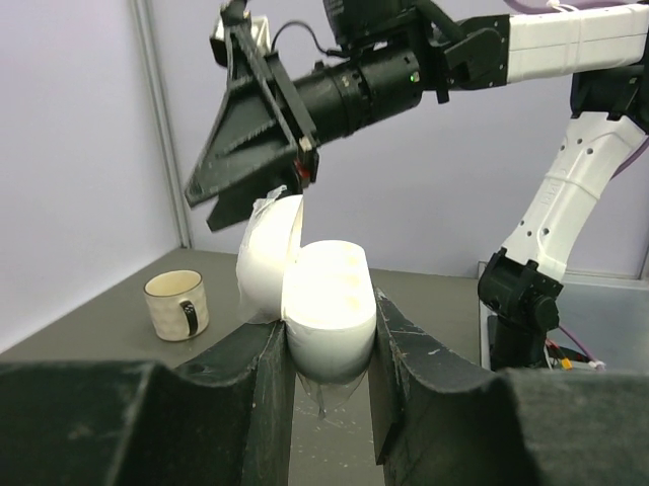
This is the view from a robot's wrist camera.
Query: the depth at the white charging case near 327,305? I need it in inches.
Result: 4.1
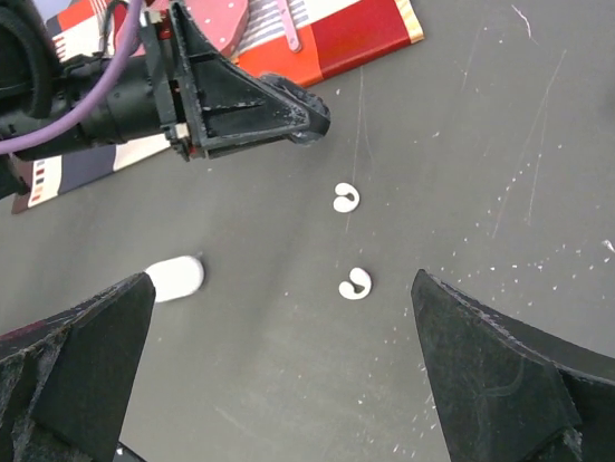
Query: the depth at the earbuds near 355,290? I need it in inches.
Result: 14.9
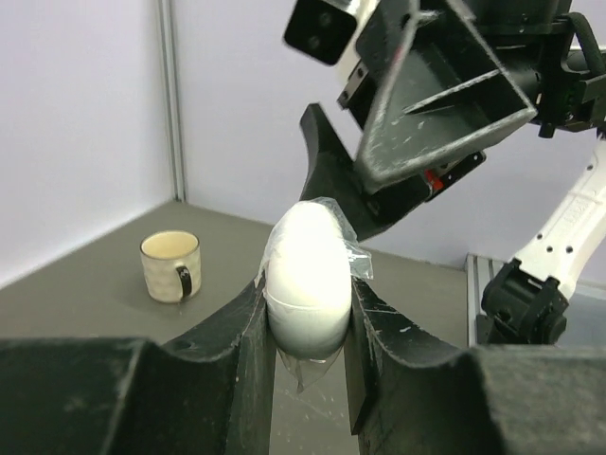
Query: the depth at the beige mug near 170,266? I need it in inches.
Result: 21.4
